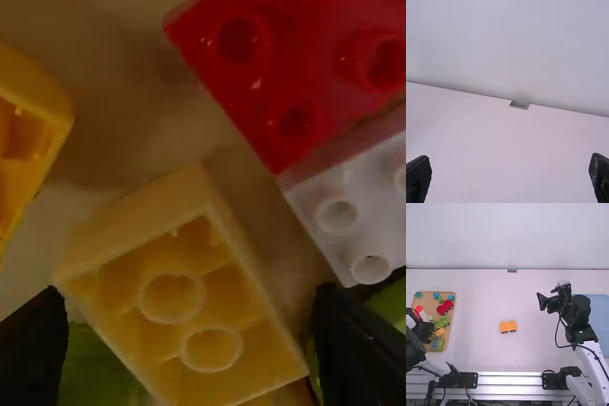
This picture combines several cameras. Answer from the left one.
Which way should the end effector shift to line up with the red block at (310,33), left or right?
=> right
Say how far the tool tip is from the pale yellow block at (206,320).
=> around 0.008 m
